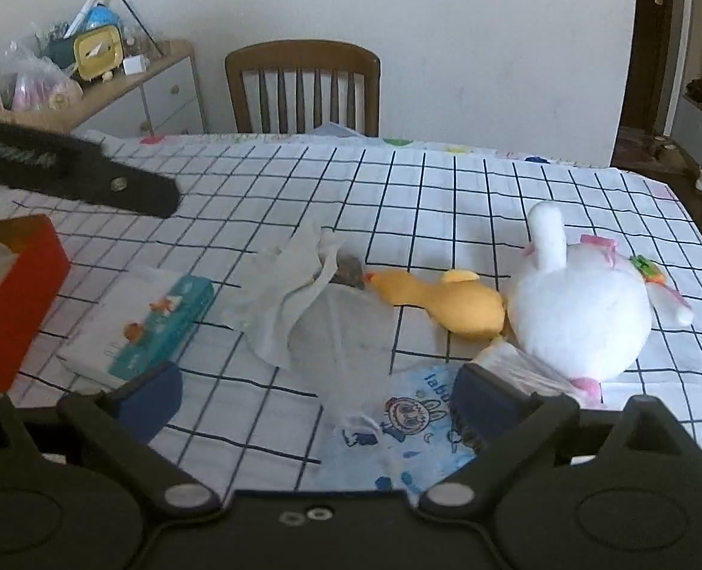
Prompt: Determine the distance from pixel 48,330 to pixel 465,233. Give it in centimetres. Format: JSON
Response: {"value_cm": 39.8}

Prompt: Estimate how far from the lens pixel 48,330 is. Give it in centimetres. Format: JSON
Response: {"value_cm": 33.1}

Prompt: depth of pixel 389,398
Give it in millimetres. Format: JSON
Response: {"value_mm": 278}

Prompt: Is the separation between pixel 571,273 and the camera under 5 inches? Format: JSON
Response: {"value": false}

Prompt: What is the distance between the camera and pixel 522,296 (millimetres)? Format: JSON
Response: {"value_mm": 276}

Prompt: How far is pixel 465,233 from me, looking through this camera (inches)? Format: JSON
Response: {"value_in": 16.5}

